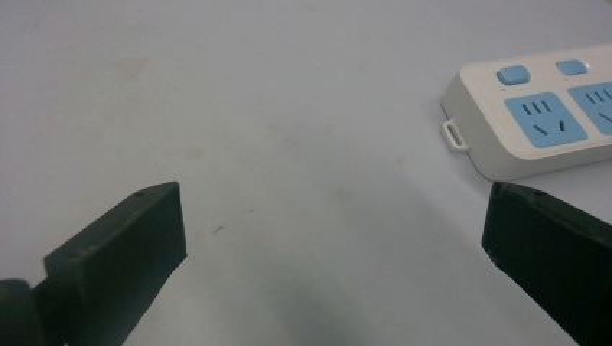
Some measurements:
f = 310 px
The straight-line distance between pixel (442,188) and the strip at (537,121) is 2.4 inches.
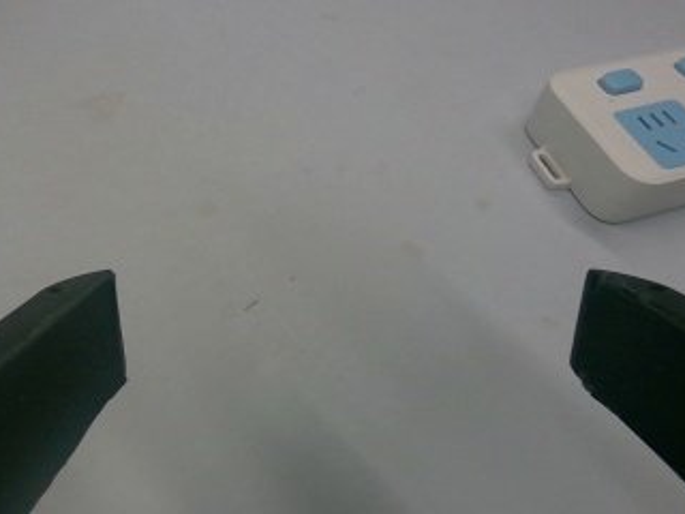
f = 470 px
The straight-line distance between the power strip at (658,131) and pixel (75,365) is 9.1 inches.
